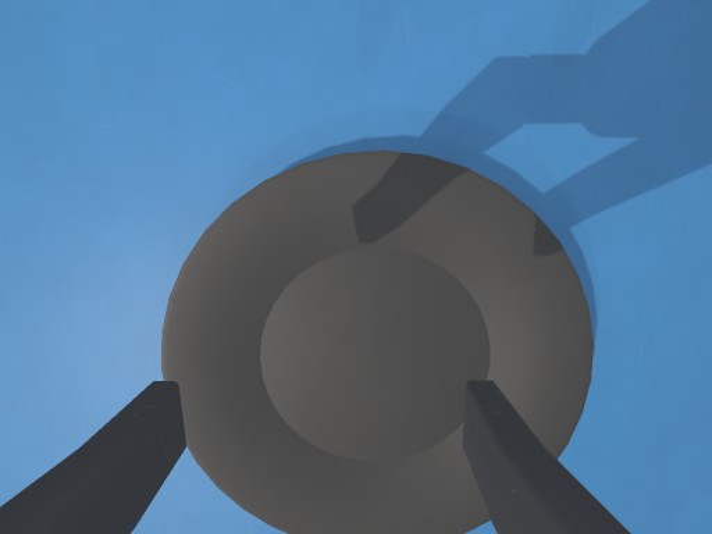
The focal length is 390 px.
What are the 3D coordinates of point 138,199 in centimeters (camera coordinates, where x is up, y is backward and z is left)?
(3.5, -20.3, 11.3)

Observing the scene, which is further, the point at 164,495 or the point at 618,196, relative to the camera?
the point at 164,495

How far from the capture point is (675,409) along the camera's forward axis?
0.743ft

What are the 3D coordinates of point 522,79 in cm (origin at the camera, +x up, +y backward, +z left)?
(9.1, -19.0, -8.1)

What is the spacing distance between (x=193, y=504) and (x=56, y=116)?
0.763ft

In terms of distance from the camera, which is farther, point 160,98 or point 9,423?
point 9,423

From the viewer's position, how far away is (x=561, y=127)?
0.638 ft

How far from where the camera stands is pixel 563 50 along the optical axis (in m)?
0.187

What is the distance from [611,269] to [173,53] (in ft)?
0.817

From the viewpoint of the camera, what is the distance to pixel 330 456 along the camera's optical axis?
0.229m

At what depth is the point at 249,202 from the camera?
185mm

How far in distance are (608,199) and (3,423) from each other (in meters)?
0.364

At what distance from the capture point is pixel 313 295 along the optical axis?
209 millimetres

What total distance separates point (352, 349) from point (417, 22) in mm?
167

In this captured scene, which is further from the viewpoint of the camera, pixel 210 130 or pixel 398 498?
pixel 398 498

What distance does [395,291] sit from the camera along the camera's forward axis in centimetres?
20.8

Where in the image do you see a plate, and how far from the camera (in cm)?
[370,341], 21.4 cm

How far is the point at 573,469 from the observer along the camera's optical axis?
0.771ft
